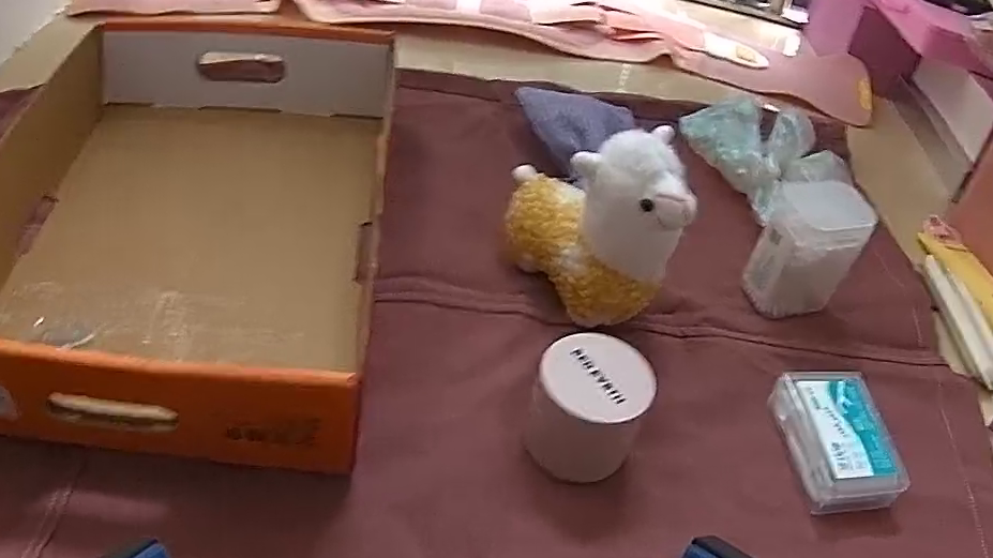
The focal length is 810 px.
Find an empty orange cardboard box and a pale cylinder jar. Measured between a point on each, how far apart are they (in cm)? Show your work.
Empty orange cardboard box: at (134, 383), depth ≈ 31.3 cm
Pale cylinder jar: at (587, 410), depth ≈ 34.8 cm
Difference in the image plane ≈ 19.0 cm
Depth difference = 34.8 − 31.3 = 3.5 cm
Straight-line distance = √(difference in the image plane² + depth difference²) = √(19.0² + 3.5²) = 19.3 cm
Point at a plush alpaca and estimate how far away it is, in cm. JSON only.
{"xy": [599, 236], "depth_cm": 40.3}
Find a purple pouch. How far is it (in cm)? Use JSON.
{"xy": [560, 117], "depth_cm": 54.1}
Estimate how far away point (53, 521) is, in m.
0.329
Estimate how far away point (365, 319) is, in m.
0.343
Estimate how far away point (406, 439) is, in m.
0.382
